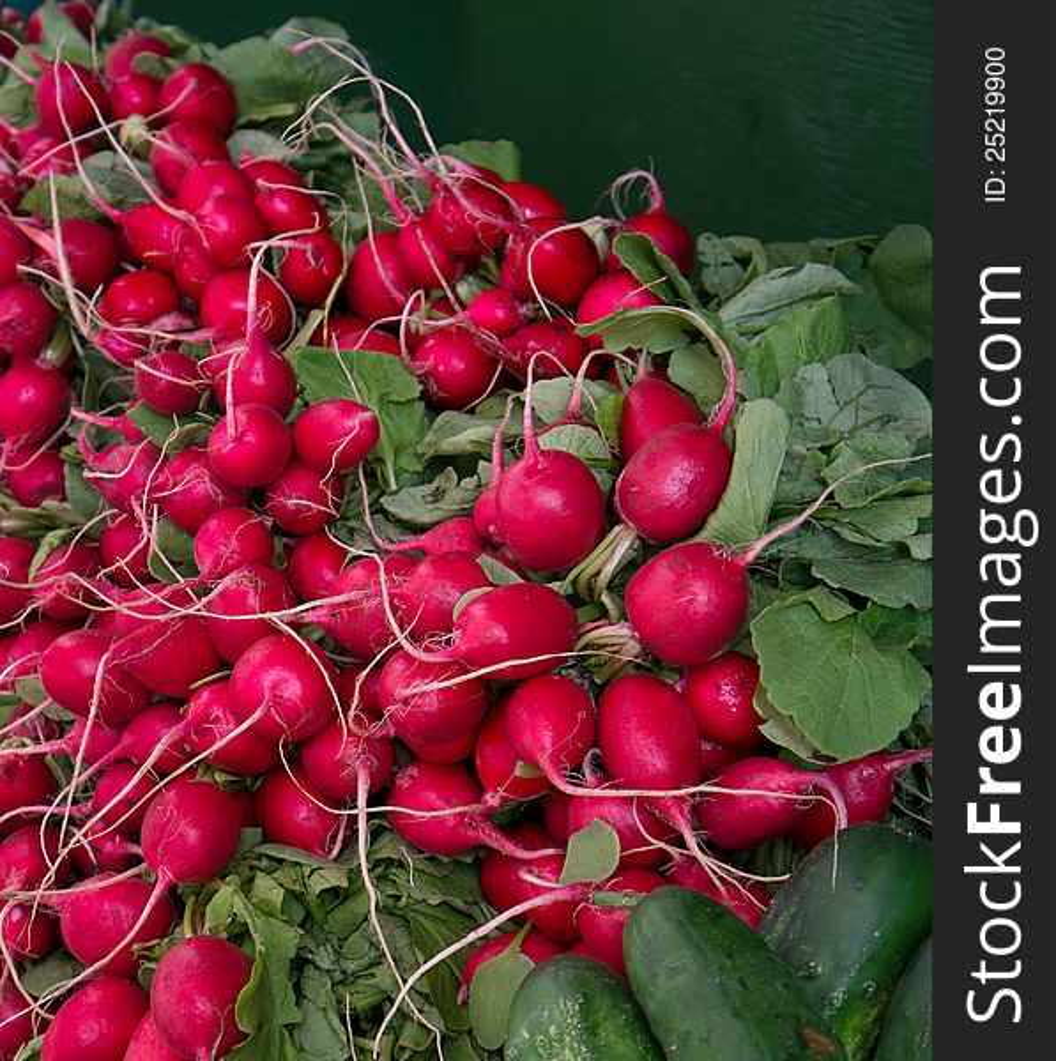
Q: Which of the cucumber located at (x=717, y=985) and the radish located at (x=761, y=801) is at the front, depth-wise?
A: The cucumber is in front.
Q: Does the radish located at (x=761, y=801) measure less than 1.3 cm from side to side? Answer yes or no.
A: No
